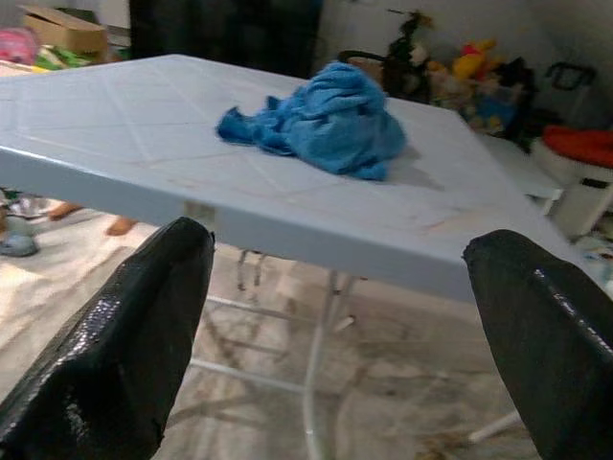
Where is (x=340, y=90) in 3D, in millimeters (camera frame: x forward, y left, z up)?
(406, -37, 143)

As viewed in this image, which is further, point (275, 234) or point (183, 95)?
point (183, 95)

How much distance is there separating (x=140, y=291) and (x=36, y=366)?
1.8cm

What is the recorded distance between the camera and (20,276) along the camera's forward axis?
115.2cm

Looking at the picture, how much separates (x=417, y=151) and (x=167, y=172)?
0.33 m

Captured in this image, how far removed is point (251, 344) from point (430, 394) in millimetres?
494

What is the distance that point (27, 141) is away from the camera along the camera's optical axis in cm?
33.6

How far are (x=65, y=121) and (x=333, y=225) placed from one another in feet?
1.00

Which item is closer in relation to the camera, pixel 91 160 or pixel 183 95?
pixel 91 160

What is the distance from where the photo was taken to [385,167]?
0.40 meters

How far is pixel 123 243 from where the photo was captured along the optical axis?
137.9cm

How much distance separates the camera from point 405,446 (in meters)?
0.88

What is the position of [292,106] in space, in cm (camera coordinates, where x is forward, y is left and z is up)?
(43.9, 1.4, 13.6)

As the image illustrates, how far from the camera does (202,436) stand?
32.53 inches

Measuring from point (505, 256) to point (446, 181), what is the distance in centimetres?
37.5

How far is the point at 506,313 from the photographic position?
83 mm

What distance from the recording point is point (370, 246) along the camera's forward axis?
0.31 meters

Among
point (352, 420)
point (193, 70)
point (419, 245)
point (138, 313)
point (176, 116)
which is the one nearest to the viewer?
point (138, 313)

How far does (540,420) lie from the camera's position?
0.07 m

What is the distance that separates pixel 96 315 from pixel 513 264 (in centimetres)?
8.0

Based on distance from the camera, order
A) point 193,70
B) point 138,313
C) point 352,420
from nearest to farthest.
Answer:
point 138,313
point 193,70
point 352,420

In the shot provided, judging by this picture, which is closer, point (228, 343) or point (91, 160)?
point (91, 160)

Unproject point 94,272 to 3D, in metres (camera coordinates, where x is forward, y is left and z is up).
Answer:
(1.234, 0.679, -0.150)
